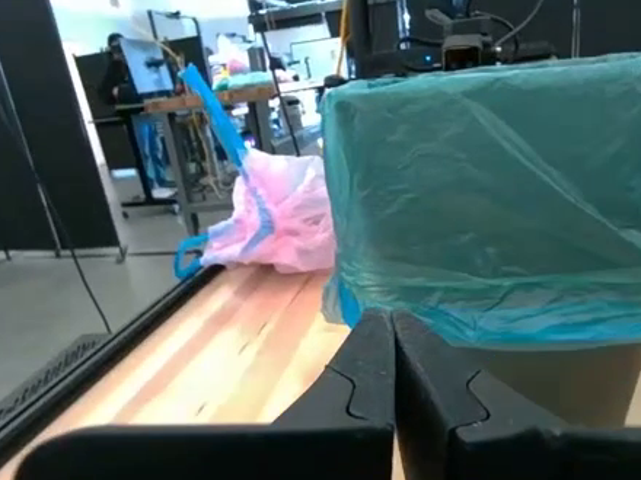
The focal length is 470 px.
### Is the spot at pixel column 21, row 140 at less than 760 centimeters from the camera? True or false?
true

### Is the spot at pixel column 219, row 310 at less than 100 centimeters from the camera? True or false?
true

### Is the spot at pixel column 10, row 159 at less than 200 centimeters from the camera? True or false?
false

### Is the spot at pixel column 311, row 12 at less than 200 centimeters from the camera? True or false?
false

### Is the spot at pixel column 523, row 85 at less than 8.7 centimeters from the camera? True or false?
false

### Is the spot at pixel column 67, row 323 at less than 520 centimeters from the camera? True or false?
true

